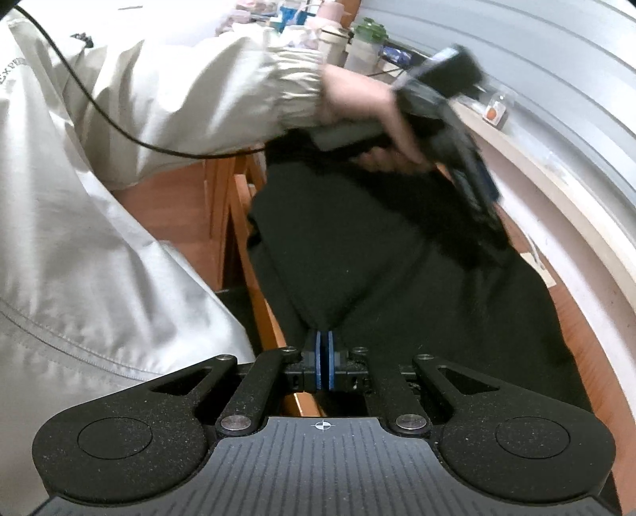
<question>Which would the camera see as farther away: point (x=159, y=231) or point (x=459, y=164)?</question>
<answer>Point (x=159, y=231).</answer>
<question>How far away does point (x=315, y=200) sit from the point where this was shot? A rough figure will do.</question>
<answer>About 281 millimeters from the camera.</answer>
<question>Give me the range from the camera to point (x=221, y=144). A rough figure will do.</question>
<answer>Around 262 millimeters.</answer>
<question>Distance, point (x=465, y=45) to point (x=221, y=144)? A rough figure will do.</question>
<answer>Looks like 679 millimeters.</answer>
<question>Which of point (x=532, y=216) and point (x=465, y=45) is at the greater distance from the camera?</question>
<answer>Point (x=465, y=45), it's more distant.</answer>
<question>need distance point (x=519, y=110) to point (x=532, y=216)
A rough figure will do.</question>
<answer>The distance is about 240 millimeters.</answer>
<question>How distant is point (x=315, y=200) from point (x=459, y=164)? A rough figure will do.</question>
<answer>It's about 137 millimeters.</answer>
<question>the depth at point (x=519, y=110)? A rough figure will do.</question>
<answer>Its depth is about 460 millimeters.</answer>
